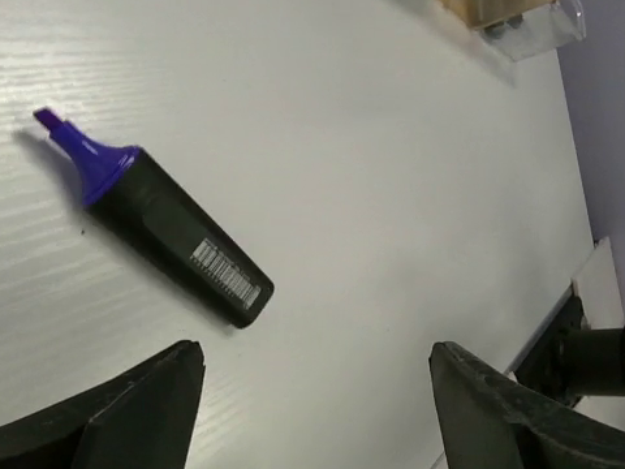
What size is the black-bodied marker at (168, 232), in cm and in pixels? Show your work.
True size ≈ 9.8 cm
Edge pixels: (44, 108), (254, 319)
Size in the image = √((254 − 44)² + (319 − 108)²) = 298 px
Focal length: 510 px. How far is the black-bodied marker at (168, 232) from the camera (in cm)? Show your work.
Depth = focal length × true size ÷ size in the image = 510 × 9.8 ÷ 298 = 16.8 cm
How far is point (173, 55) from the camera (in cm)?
19.1
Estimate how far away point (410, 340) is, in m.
0.303
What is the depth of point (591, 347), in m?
0.452
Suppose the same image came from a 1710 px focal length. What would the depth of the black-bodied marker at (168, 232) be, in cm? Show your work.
Depth = focal length × true size ÷ size in the image = 1710 × 9.8 ÷ 298 = 56.2 cm
